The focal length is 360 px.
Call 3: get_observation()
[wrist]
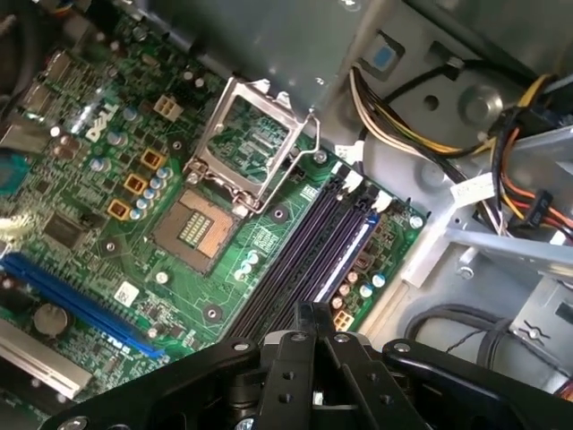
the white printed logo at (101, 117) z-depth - 0.213 metres
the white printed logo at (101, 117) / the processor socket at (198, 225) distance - 0.088 metres
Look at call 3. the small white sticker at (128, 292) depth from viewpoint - 0.218 metres
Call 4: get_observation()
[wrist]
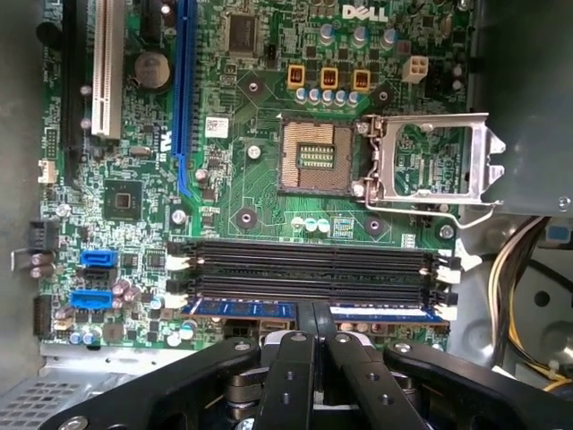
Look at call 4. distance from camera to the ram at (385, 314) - 0.184 metres
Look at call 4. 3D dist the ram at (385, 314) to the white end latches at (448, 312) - 0.038 metres
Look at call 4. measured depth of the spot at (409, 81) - 0.201 metres
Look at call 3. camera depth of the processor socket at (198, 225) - 0.217 metres
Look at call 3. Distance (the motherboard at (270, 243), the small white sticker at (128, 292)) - 0.093 metres
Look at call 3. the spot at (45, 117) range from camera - 0.210 metres
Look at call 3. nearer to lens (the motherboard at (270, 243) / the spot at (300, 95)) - the spot at (300, 95)
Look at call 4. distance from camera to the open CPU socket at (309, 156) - 0.203 metres
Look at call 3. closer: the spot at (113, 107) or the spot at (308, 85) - the spot at (308, 85)
